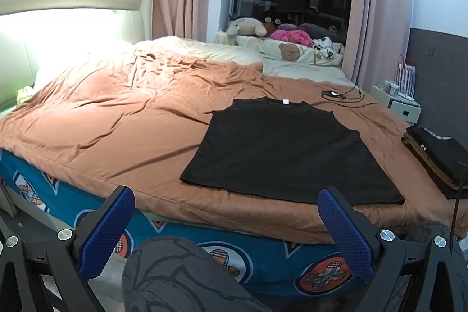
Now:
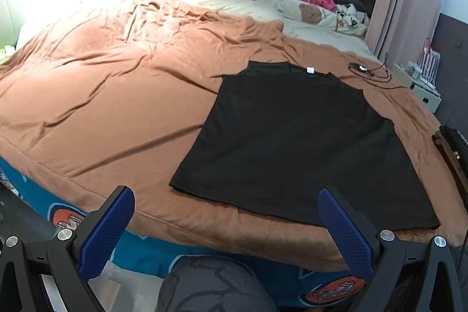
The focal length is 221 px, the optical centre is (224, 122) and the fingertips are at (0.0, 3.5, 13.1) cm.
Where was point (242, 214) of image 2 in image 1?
[231, 194]
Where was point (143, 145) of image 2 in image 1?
[156, 158]
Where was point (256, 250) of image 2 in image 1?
[243, 223]
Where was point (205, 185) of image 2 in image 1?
[204, 178]
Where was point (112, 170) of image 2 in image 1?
[136, 173]
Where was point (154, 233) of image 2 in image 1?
[170, 212]
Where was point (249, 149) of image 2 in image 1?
[234, 157]
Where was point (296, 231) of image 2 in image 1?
[271, 205]
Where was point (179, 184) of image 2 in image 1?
[186, 178]
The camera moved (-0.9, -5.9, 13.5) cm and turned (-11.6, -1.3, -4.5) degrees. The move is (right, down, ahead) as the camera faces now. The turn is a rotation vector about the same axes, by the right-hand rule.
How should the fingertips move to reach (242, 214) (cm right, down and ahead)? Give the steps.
In image 1: (231, 194)
Lens distortion: small
With the camera's turn undone = (231, 194) rotated by (11.6, 1.3, 4.5) degrees = (232, 148)
Shift in y = 148 - 214 = -66 px
Pixels from centre = 148 - 122 = 26 px
Depth = (focal length × move down - pixels from centre × move ahead) / shift = (221 × (-5.9) - 26 × 13.5) / (-66) = (-1303.9 - 351) / (-66) = -1654.9 / (-66) = 25.1 cm
Right of the camera ≈ 2.2 cm
Down from the camera ≈ 11.1 cm
Offset = (right, down, depth) - fingertips = (2.2, 11.1, 25.1) - (0.0, 3.5, 13.1) = (2.2, 7.6, 12.0) cm
Between the fingers? no
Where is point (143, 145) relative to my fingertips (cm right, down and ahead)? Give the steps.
In image 1: (156, 158)
Lens distortion: small
With the camera's turn undone = (156, 158) rotated by (11.6, 1.3, 4.5) degrees = (161, 108)
Shift in y = 108 - 145 = -37 px
Pixels from centre = 108 - 122 = -14 px
Depth = (focal length × move down - pixels from centre × move ahead) / shift = (221 × (-5.9) - (-14) × 13.5) / (-37) = (-1303.9 - (-189)) / (-37) = -1114.9 / (-37) = 30.1 cm
Right of the camera ≈ -11.6 cm
Down from the camera ≈ 3.3 cm
Offset = (right, down, depth) - fingertips = (-11.6, 3.3, 30.1) - (0.0, 3.5, 13.1) = (-11.6, -0.2, 17.0) cm
Between the fingers? no
